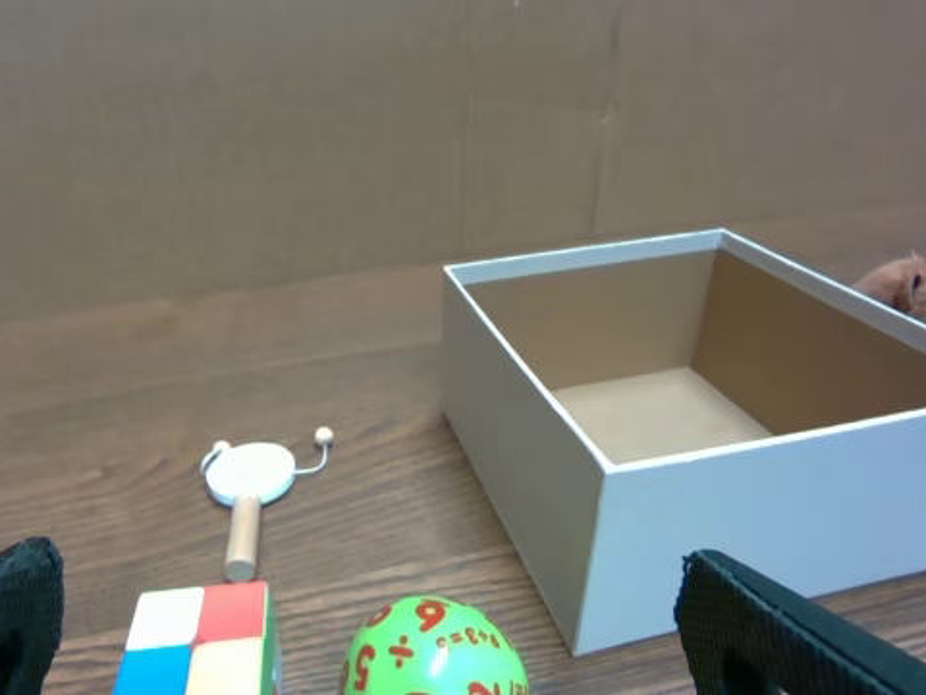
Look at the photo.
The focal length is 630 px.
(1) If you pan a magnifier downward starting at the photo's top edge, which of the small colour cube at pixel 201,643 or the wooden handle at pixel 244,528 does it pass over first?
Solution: The wooden handle.
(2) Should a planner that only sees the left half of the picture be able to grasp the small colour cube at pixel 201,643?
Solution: Yes.
